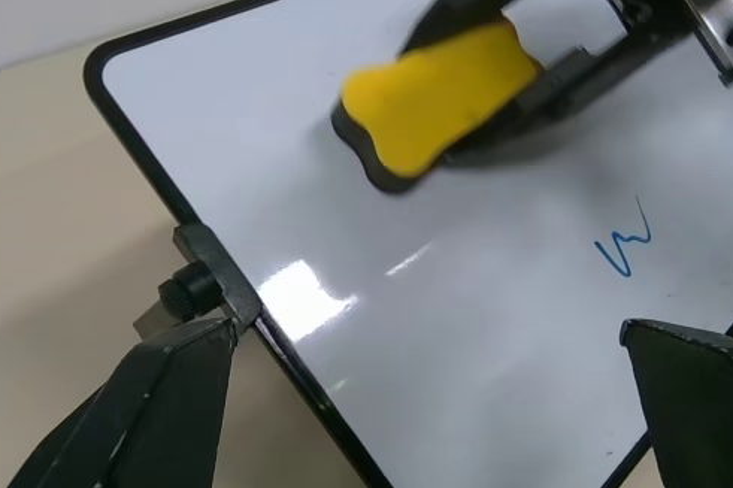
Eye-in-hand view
1. With the gripper camera view in mind, would the yellow eraser be wider than 60 mm?
nope
2. Which side is the yellow eraser on compared to the small blue W-shaped drawing in the image, right or left?
left
3. With respect to the picture, does the yellow eraser head down or up to reach the small blue W-shaped drawing?
down
